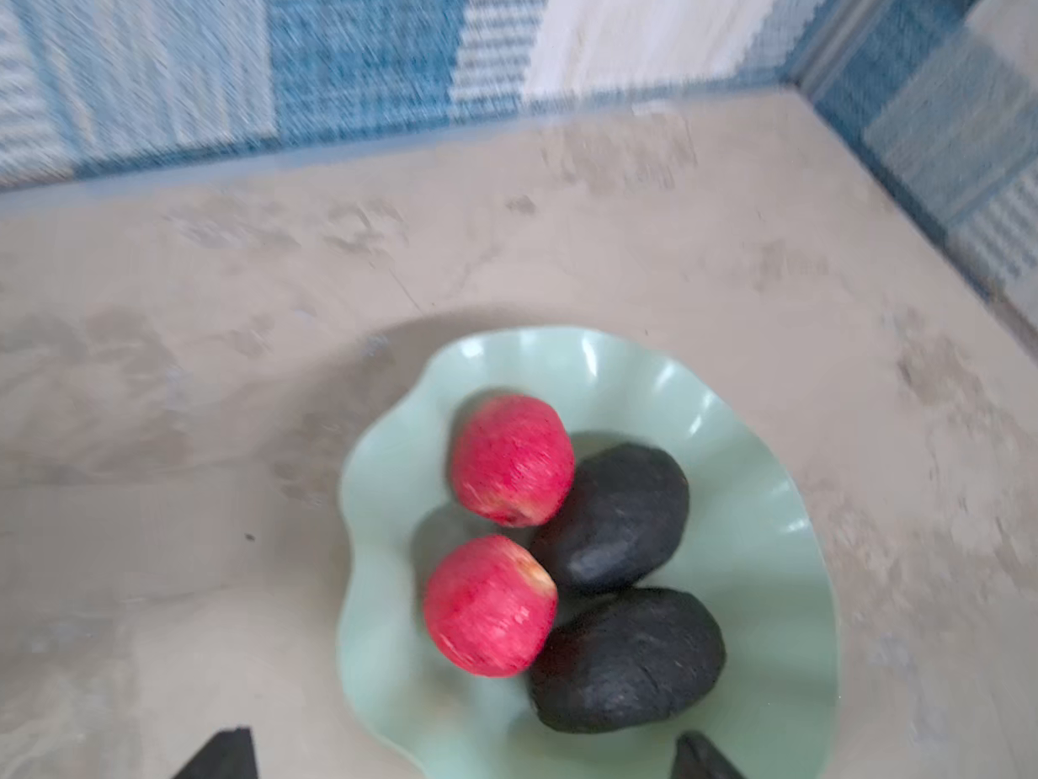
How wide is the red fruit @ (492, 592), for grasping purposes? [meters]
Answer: The red fruit @ (492, 592): about 0.055 m.
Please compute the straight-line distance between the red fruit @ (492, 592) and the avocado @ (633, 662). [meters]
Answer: Around 0.067 m.
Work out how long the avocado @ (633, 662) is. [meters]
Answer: I'd guess 0.088 m.
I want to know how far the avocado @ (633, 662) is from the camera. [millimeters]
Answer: The camera is 241 mm from the avocado @ (633, 662).
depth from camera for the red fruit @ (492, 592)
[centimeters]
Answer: Somewhere near 23.9 cm.
